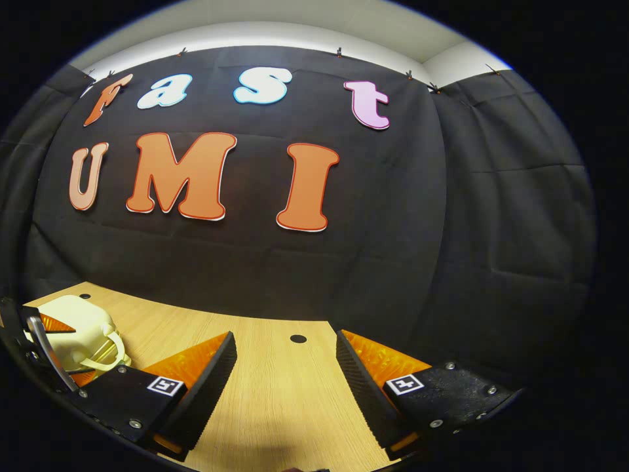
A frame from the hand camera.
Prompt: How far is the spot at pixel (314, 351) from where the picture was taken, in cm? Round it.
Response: Close to 55 cm.

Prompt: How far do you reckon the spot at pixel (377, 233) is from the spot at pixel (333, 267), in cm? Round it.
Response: About 20 cm, straight-line.

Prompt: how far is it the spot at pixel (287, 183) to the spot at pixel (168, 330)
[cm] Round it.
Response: ~65 cm

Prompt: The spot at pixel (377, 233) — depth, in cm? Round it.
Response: 73 cm or so.

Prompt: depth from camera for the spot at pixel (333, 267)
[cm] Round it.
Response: Its depth is about 72 cm.

